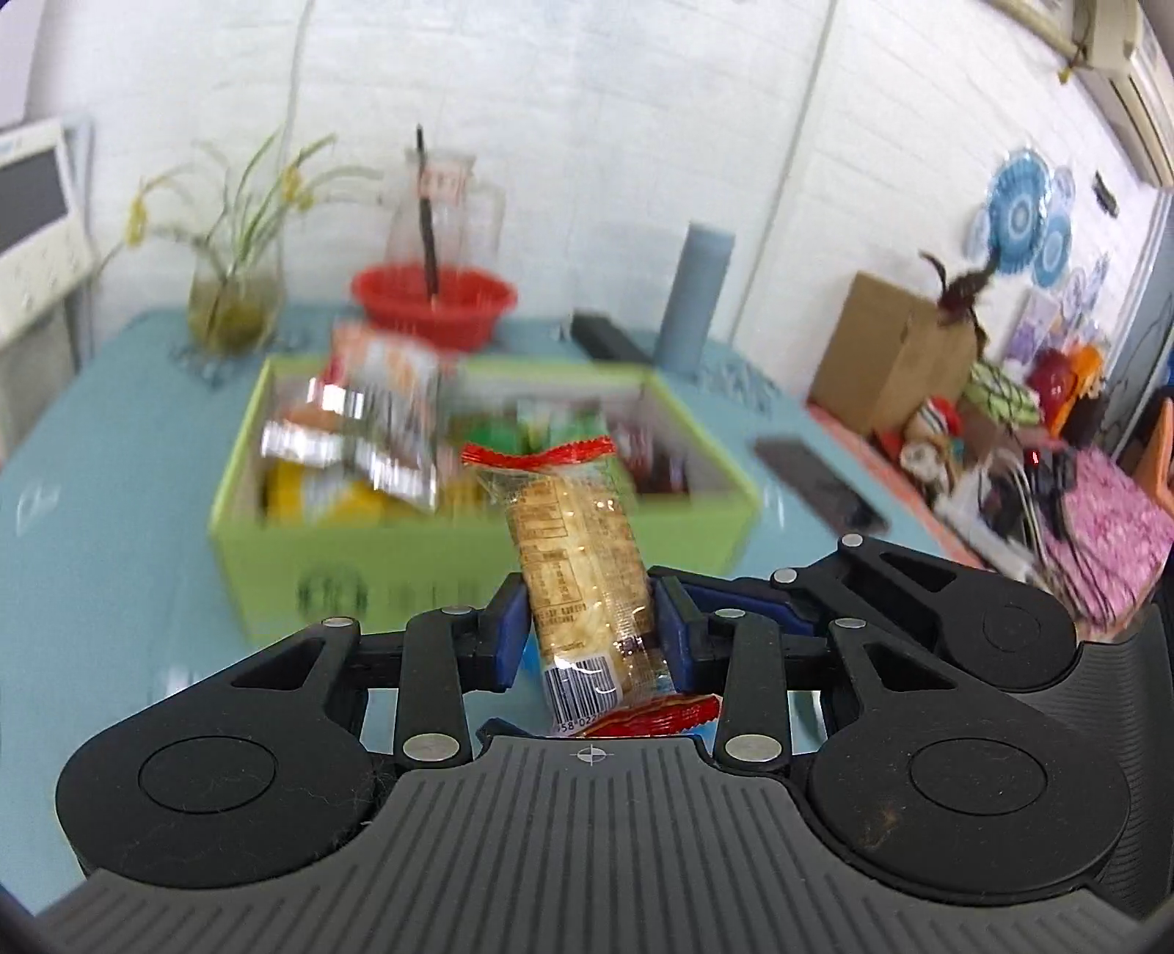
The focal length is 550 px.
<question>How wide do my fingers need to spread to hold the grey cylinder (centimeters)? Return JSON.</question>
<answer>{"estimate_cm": 5.7}</answer>
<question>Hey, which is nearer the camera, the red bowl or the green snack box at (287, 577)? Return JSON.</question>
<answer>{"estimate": "green snack box"}</answer>
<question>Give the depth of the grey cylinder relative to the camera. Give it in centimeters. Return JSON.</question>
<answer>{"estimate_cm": 59.5}</answer>
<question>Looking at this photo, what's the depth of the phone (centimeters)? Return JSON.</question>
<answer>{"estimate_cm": 53.5}</answer>
